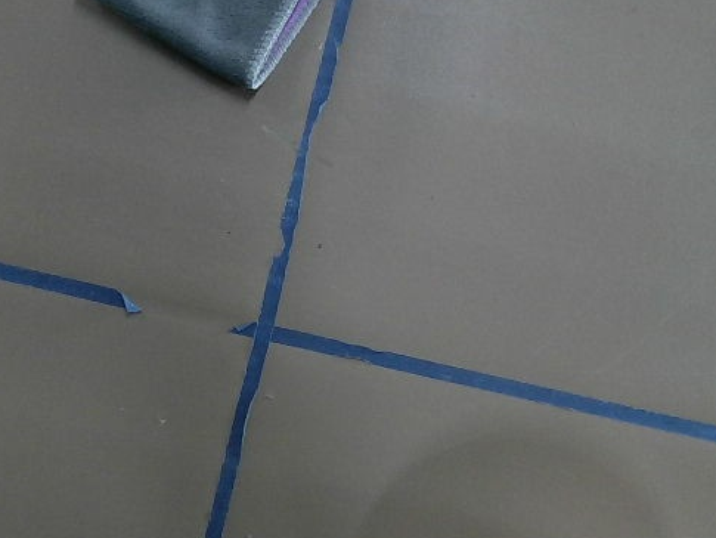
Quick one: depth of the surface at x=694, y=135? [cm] roughly 43.1 centimetres
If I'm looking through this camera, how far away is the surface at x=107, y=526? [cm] roughly 39.8 centimetres
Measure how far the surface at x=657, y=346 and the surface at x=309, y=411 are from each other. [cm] roughly 21.9 centimetres
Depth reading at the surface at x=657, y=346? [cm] roughly 42.8 centimetres
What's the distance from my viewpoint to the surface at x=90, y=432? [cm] roughly 39.8 centimetres
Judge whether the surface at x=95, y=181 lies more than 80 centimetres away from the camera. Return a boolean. false
